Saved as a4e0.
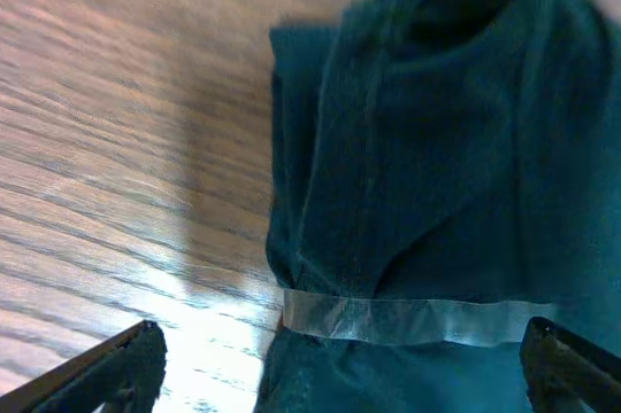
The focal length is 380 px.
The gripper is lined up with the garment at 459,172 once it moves 3.9 cm to the right and 3.1 cm up.
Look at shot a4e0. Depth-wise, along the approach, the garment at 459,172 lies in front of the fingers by 3.8 cm.
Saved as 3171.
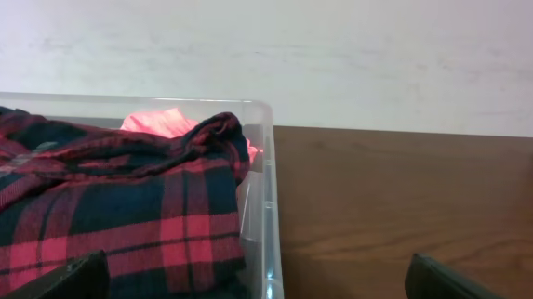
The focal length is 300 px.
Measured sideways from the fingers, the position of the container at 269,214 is 0.7 cm to the right.
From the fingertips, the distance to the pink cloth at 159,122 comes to 25.7 cm.
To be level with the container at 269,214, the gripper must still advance 7.7 cm.
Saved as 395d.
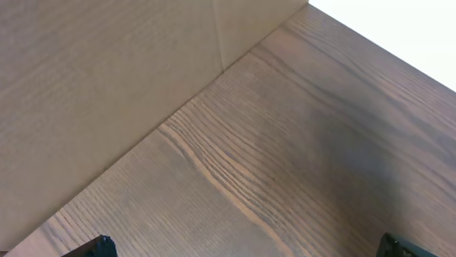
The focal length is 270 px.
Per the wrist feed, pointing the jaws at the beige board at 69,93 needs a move up.
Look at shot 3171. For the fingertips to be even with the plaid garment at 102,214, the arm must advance 7.7 cm.
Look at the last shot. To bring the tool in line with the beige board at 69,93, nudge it left.
